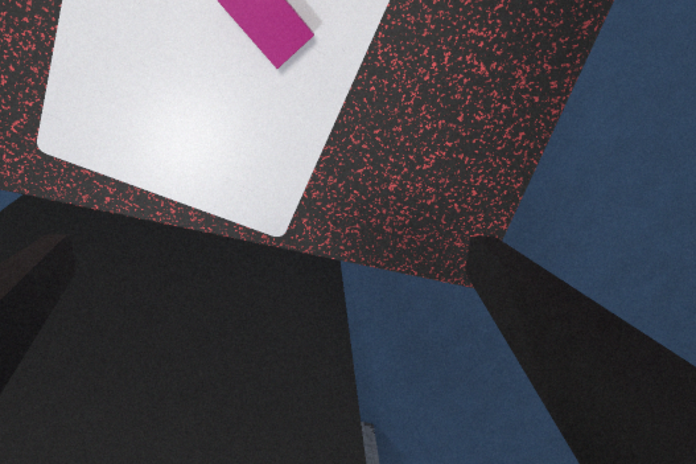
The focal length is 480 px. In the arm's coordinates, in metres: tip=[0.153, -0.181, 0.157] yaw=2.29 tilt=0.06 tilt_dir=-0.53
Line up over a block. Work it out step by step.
Block: pixel (266, 16)
Spot straight below the gripper: (294, 67)
Offset right in the picture ≈ -0.019 m
Offset up in the picture ≈ 0.033 m
Picture right, in the arm's axes = (cos(yaw), sin(yaw)) = (cos(2.29), sin(2.29)) = (-0.659, 0.752)
Picture up, in the arm's axes = (-sin(yaw), cos(yaw)) = (-0.752, -0.659)
Move = offset right × picture right + offset up × picture up = -0.019 × (-0.659, 0.752) + 0.033 × (-0.752, -0.659) = (-0.012, -0.036) m
New position = tip + move = (0.153, -0.181) + (-0.012, -0.036) = (0.141, -0.217) m
Length of the move = √((-0.012)² + (-0.036)²) = 0.038 m
Lined up already (within 0.02 m)? 0.038 ≥ 0.02, so no
